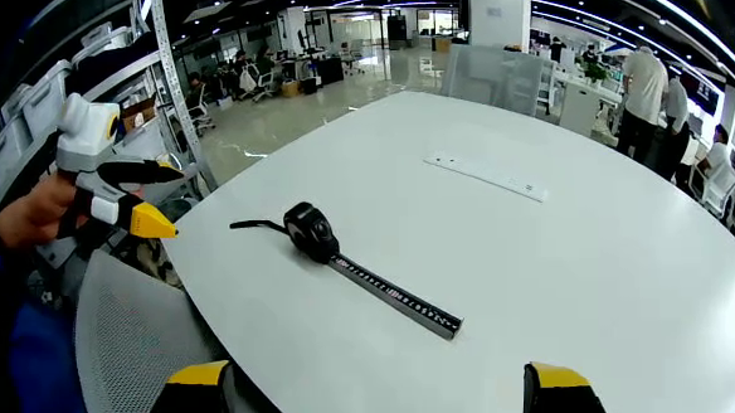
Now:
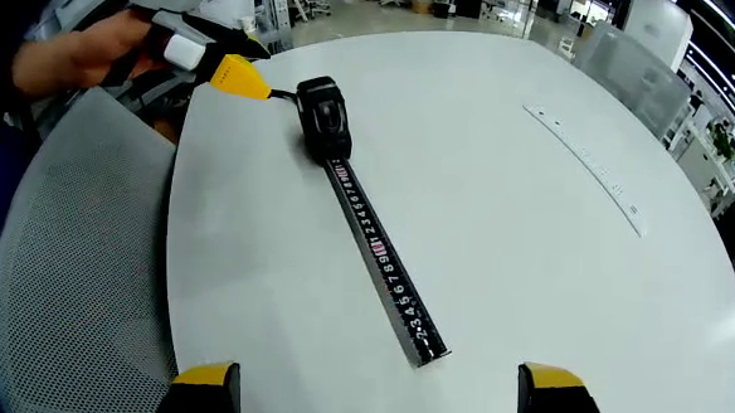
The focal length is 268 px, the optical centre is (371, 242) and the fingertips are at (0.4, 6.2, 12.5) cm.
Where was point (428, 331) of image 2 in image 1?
[445, 318]
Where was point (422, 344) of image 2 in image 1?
[447, 325]
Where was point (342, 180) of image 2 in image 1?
[346, 267]
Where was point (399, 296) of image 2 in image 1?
[421, 310]
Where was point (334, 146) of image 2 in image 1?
[330, 248]
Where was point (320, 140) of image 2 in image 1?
[320, 247]
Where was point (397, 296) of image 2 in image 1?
[420, 311]
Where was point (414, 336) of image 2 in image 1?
[441, 324]
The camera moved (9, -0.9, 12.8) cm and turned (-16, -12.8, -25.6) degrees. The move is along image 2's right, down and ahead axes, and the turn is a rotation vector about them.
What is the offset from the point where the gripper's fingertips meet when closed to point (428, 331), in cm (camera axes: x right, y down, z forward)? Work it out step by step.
In image 1: (445, 318)
Lens distortion: small
Without the rotation = (445, 318) rotated by (16, 12.8, 25.6) degrees = (481, 284)
Disparity in x = 481 - 428 = 53 px
Pixels from centre = 481 - 371 = 110 px
Depth = (focal length * move right - pixels from centre * move ahead) / disparity = (268 * 9 - 110 * 12.8) / 53 = (2412 - 1408) / 53 = 1004 / 53 = 18.9 cm
Right of the camera ~ 4.3 cm
Down from the camera ~ 6.7 cm
From the fingertips = (right, down, depth) - fingertips = (4.3, 6.7, 18.9) - (0.4, 6.2, 12.5) = (3.9, 0.5, 6.4) cm
Between the fingers? no
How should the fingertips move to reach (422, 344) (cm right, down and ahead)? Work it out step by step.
In image 1: (447, 325)
Lens distortion: small
Without the rotation = (447, 325) rotated by (16, 12.8, 25.6) degrees = (479, 291)
Disparity in x = 479 - 422 = 57 px
Pixels from centre = 479 - 371 = 108 px
Depth = (focal length * move right - pixels from centre * move ahead) / disparity = (268 * 9 - 108 * 12.8) / 57 = (2412 - 1382.4) / 57 = 1029.6 / 57 = 18.1 cm
Right of the camera ~ 3.7 cm
Down from the camera ~ 7.4 cm
From the fingertips = (right, down, depth) - fingertips = (3.7, 7.4, 18.1) - (0.4, 6.2, 12.5) = (3.3, 1.2, 5.6) cm
Between the fingers? no
